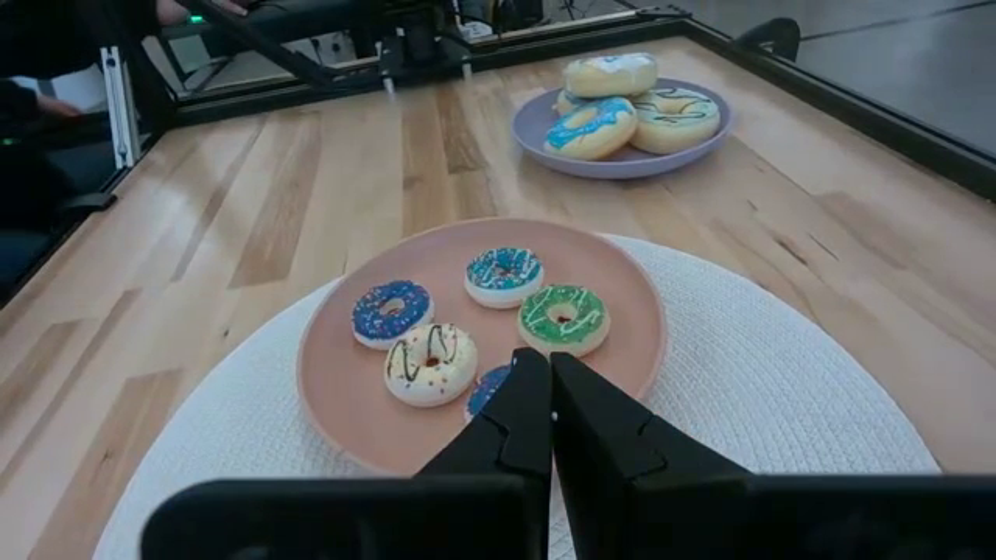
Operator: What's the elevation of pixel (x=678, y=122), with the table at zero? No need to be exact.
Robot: approximately 3 centimetres
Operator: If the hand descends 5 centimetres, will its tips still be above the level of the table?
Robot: yes
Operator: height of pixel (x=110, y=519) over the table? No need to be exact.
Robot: approximately 0 centimetres
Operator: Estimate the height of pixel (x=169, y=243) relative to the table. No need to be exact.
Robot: approximately 0 centimetres
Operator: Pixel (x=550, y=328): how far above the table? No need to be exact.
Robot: approximately 2 centimetres
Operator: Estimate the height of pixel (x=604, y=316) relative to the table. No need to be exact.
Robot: approximately 2 centimetres
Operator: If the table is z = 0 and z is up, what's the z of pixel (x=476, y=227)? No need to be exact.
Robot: approximately 2 centimetres
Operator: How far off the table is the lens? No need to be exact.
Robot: approximately 22 centimetres
